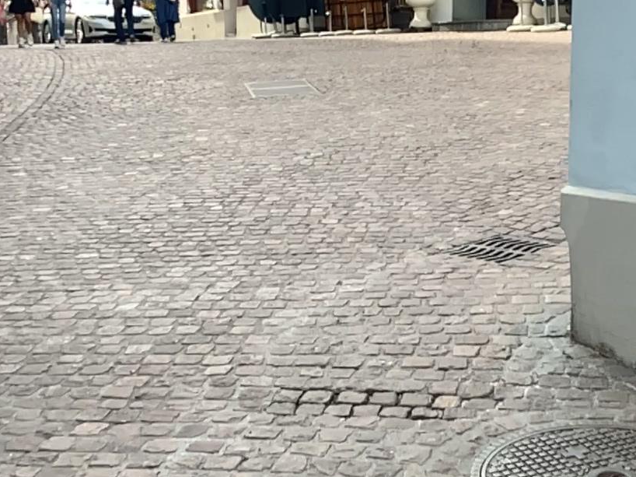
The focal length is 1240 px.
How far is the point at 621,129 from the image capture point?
4030 mm

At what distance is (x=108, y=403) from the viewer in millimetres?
4059

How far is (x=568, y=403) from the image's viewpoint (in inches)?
151

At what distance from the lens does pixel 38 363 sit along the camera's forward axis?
453cm

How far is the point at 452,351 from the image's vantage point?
436cm
